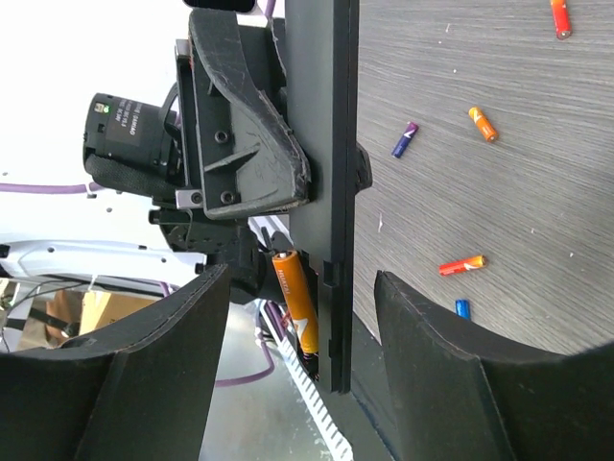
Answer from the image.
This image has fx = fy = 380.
Estimate depth: the remote control at <326, 144>.
[A] 115 mm
[B] 55 mm
[C] 26 mm
[A]
does the camera sit more than 200 mm from the orange battery at <295, 301>
[A] Yes
[B] No
[B]
How much is the distance from the orange battery at <295, 301> to the spot at <470, 380>?
[A] 143 mm
[B] 53 mm
[C] 87 mm
[C]
Ranking the spot at <470, 380> and the spot at <495, 94> by distance from the camera, which comes out farther?
[A] the spot at <470, 380>
[B] the spot at <495, 94>
[B]
I'm checking: the spot at <228, 316> further than 900 mm from the camera?
[A] No
[B] Yes
[A]
Give me the depth of the spot at <254, 178>.
[A] 160 mm
[B] 229 mm
[A]
